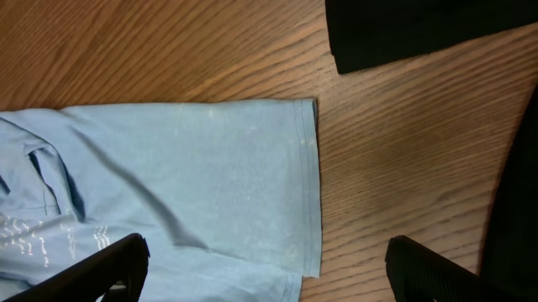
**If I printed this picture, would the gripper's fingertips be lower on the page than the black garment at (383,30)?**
Yes

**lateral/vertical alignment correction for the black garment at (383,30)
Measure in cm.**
Right 8.3 centimeters, up 6.8 centimeters

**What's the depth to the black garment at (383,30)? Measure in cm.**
Roughly 19.3 centimeters

